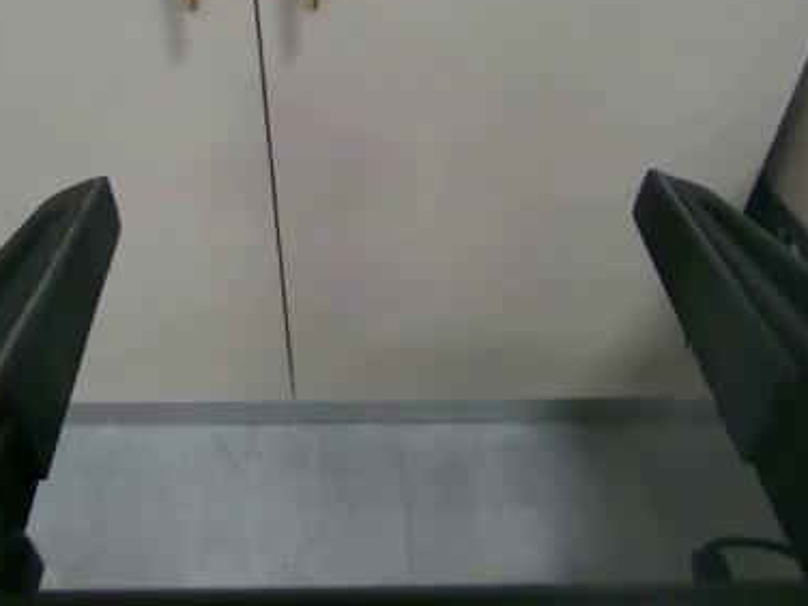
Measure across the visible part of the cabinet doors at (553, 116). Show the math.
True size ≈ 40.2 cm
Edge pixels: (271, 116), (781, 116)
Apparent size = 781 - 271 = 510 px
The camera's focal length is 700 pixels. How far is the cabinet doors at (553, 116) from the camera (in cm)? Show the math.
Depth = focal length × true size / apparent size = 700 × 40.2 / 510 = 55.2 cm
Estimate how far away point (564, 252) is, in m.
0.635
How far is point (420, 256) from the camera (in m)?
0.636
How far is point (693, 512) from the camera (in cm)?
76.2
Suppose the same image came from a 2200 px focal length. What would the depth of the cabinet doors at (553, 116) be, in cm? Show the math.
Depth = focal length × true size / apparent size = 2200 × 40.2 / 510 = 173.4 cm
